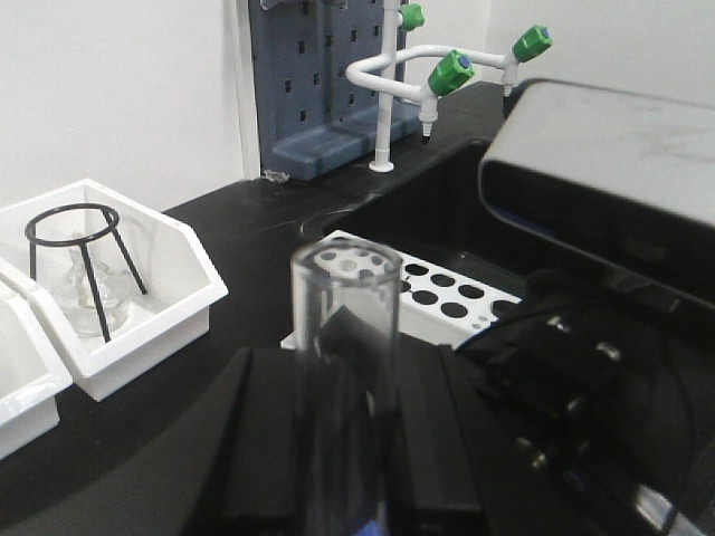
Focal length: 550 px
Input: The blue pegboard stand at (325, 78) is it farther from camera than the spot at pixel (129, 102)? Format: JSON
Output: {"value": true}
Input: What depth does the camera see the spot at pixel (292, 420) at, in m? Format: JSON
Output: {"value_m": 0.099}
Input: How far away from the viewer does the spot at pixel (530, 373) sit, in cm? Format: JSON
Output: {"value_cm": 21.5}
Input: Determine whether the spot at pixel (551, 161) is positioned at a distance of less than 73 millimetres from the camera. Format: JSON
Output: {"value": false}
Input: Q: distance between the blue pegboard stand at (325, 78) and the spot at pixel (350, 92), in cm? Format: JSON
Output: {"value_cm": 8.3}
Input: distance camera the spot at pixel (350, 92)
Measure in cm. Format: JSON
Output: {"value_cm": 103.5}
